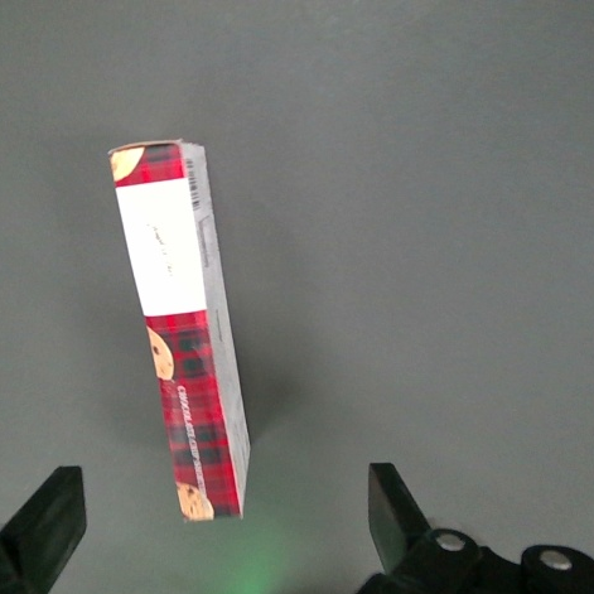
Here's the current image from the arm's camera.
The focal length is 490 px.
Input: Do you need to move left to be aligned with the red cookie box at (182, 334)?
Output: Yes
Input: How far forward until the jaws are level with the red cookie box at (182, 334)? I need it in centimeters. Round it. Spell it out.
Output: Thirteen centimetres
